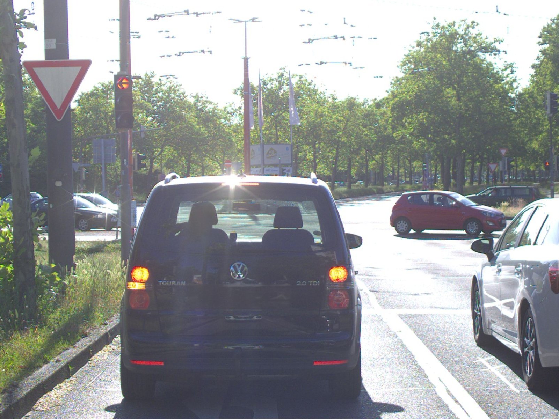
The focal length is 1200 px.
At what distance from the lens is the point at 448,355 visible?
1115 centimetres

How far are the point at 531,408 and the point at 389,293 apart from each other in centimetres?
950

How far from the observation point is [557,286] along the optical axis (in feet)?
28.0

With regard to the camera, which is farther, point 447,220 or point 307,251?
point 447,220

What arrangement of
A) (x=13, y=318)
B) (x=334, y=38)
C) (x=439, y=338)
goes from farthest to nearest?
(x=334, y=38) > (x=439, y=338) > (x=13, y=318)

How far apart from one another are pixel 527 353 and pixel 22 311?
16.6 feet

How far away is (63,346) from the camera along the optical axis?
10508 mm

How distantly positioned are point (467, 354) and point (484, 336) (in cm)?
87

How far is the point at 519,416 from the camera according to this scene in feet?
26.5

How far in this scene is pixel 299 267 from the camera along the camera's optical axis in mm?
8064

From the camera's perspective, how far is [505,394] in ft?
29.3

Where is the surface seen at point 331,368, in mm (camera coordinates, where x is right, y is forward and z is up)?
(349, 8004, -1055)

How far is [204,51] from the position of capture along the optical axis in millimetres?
32738

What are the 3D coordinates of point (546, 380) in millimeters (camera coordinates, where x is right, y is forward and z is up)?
(1947, 8735, -1237)

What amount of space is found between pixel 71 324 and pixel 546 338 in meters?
5.28

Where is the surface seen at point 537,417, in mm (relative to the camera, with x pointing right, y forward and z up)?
(1763, 8187, -1413)

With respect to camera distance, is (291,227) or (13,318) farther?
(13,318)

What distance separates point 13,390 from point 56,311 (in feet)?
13.2

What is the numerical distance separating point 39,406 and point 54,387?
580 mm

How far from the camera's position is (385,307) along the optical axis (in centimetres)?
1561

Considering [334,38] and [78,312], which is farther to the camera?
[334,38]

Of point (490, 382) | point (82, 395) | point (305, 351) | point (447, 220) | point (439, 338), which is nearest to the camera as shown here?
point (305, 351)

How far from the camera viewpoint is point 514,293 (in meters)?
10.0
